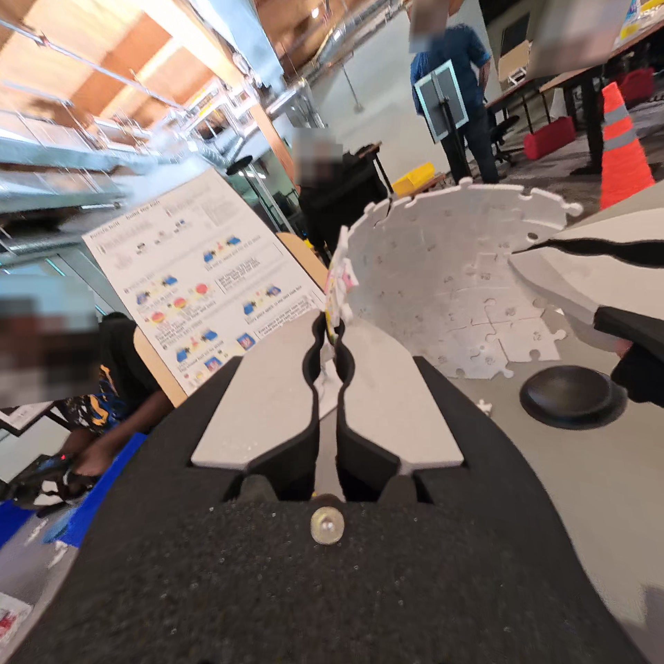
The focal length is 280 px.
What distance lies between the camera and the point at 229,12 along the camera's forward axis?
236.7 cm

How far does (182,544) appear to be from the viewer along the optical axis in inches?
1.83

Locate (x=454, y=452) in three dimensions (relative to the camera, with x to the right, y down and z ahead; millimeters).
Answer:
(29, 28, 65)

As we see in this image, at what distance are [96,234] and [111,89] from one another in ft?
14.16

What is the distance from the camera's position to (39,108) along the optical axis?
3.10 metres

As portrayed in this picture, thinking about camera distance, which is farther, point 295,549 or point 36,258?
point 36,258

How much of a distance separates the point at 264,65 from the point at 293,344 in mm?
4608

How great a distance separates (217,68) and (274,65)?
68.5 centimetres

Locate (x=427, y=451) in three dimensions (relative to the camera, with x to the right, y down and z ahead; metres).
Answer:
(0.022, 0.028, 0.065)

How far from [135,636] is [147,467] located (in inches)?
1.19

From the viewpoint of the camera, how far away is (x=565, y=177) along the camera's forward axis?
2.52 meters

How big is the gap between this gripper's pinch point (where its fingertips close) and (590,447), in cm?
30.1

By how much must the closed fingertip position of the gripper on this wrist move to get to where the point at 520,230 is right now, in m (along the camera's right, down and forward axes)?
(0.100, -0.043, 0.002)

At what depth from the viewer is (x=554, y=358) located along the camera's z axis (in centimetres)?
16.4

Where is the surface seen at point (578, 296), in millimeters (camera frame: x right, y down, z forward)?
(107, -15, 120)

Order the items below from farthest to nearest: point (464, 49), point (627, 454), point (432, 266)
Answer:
point (464, 49) > point (627, 454) > point (432, 266)

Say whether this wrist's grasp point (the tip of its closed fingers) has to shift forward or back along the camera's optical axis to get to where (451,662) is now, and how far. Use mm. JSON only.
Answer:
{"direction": "back", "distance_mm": 107}

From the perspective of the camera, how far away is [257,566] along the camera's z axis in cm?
4.4

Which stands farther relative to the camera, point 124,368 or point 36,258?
point 36,258

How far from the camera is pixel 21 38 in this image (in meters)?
2.33

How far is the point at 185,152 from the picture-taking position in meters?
4.31

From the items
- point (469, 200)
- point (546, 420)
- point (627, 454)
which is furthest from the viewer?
point (546, 420)

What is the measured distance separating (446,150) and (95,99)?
4.03 meters

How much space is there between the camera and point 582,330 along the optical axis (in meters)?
0.14

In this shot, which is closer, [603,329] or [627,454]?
[603,329]

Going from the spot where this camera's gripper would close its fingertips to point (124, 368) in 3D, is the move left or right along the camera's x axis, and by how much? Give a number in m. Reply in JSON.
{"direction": "left", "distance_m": 0.745}

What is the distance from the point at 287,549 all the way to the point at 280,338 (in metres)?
0.07
